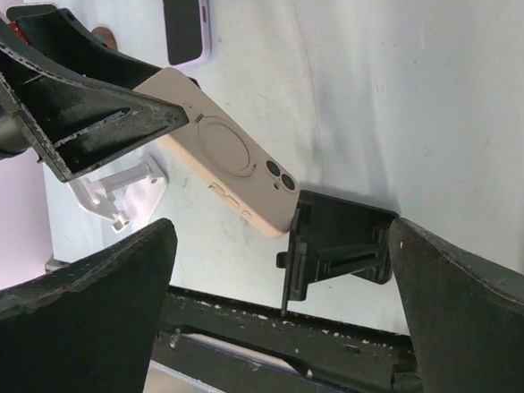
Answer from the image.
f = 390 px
Q1. Horizontal position check: is the beige case at 211,144 right or left of the black stand at 338,232 in the image?
[A] left [B] right
A1. [A]

Q2. Which direction on screen, down or up, brings the black stand at 338,232 to the beige case at 211,144?
[A] down [B] up
A2. [B]

Q3. Is advancing the gripper 25 cm too little to take its fingertips up to the black stand at 338,232?
[A] No [B] Yes
A3. [A]

